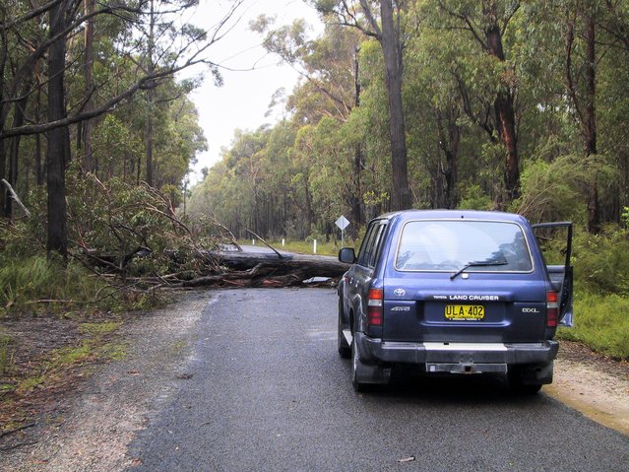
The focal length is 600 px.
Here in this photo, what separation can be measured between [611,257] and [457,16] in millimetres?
12188

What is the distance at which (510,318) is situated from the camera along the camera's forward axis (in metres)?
5.39

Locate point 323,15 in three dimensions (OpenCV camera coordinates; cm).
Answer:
(37, -916, 2509)

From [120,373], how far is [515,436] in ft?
14.6

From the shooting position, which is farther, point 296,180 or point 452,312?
point 296,180

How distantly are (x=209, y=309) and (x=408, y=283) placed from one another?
317 inches

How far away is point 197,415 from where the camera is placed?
5372mm

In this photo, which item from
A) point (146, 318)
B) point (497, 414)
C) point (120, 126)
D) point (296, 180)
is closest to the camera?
point (497, 414)

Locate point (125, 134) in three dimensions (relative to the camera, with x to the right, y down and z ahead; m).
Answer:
(-9.15, -4.91, 29.27)

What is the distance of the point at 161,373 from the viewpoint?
699 centimetres

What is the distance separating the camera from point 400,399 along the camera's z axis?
5839 millimetres

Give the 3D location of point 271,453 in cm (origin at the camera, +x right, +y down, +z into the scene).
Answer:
(-32, 159, 442)

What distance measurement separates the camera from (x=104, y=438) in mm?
4763

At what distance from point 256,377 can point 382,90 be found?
22666mm

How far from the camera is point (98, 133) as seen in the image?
29556mm

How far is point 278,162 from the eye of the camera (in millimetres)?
64378

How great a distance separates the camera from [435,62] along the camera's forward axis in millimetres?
22746

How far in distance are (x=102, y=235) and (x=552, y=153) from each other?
16850mm

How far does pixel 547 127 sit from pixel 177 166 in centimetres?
3278

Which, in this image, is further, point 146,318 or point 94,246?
point 94,246

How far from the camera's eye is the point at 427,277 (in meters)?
5.46

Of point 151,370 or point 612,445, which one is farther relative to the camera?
point 151,370

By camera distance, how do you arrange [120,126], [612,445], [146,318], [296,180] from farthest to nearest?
[296,180] → [120,126] → [146,318] → [612,445]
